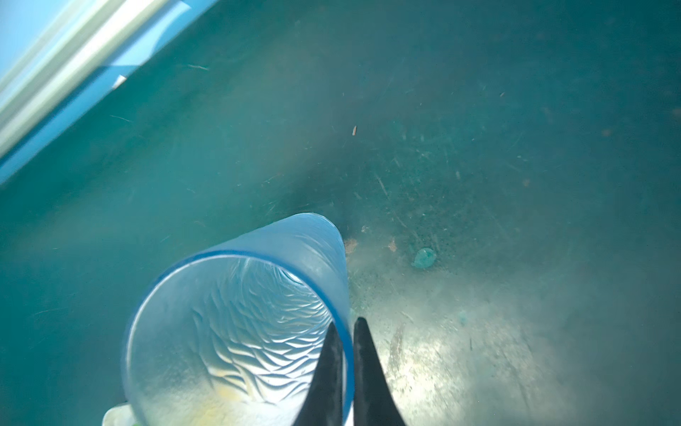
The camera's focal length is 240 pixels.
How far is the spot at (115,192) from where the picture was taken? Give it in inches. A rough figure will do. The camera is 12 inches from the spot at (115,192).
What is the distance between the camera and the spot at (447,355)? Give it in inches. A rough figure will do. That's 8 inches.
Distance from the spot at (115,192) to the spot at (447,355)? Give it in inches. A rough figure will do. Around 17 inches.
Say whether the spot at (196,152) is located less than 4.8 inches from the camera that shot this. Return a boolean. False
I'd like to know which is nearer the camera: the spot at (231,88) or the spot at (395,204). The closer one is the spot at (395,204).
